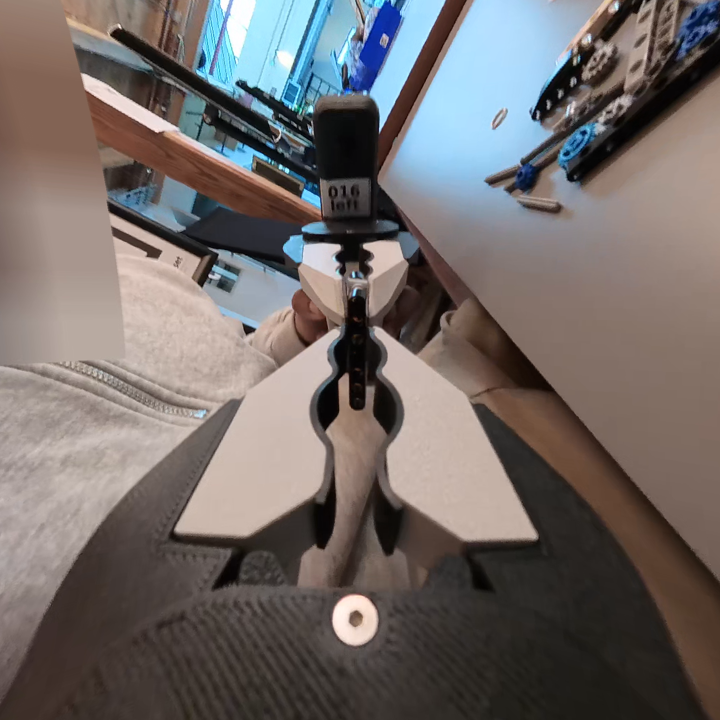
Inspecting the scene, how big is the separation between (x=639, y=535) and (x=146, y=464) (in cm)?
22.3

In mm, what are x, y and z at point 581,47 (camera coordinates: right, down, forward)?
(123, -174, 210)

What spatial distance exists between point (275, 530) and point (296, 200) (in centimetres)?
205.2

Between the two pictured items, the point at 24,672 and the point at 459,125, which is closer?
the point at 24,672

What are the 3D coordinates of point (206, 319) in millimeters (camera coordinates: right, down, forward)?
(-134, -35, 322)

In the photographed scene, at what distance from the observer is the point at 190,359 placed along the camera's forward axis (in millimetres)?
278

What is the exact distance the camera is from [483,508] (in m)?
0.069

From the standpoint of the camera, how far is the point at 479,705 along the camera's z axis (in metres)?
0.043

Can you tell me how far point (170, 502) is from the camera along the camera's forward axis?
69 millimetres

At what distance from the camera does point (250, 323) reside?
4662mm

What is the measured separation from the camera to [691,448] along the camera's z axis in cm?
9.9

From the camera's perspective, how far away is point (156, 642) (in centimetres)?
4.7

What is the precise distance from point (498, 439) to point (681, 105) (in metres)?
0.163

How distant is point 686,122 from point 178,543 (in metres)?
0.210

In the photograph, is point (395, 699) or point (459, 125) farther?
point (459, 125)

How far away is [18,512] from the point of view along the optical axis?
0.512 feet

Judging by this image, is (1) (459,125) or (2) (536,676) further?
(1) (459,125)

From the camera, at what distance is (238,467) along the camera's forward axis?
0.249ft

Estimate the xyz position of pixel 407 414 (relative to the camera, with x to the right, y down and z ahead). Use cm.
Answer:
(1.1, 1.3, 9.0)

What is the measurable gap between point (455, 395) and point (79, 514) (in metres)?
0.175

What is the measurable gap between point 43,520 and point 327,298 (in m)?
0.157
